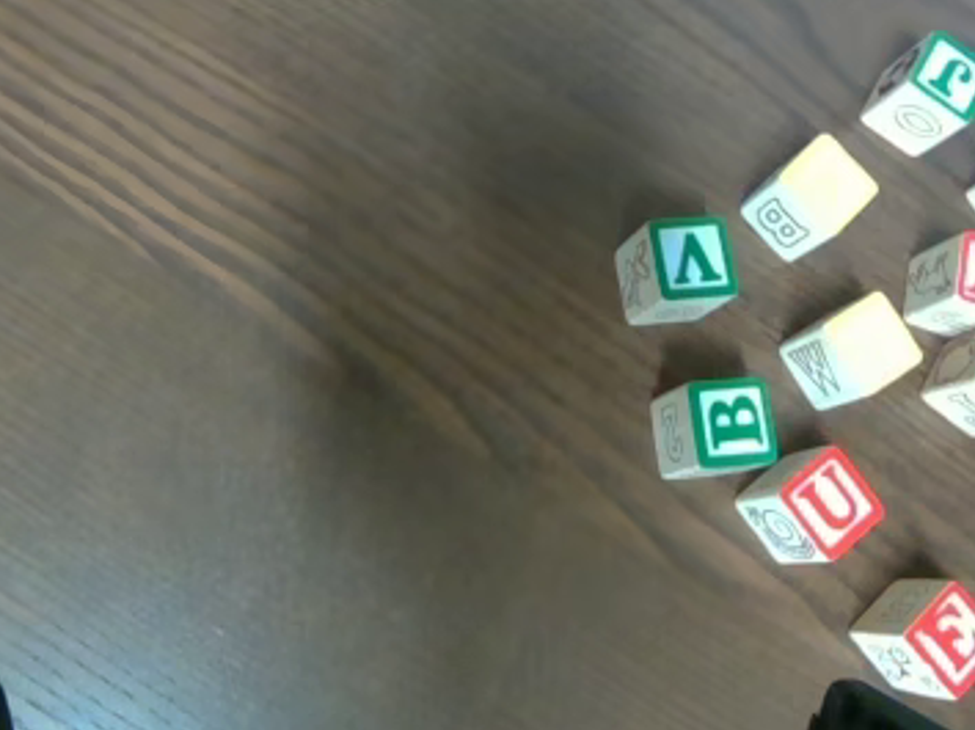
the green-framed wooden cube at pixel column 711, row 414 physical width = 3.9 cm.
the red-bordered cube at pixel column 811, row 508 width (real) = 4.1 cm.
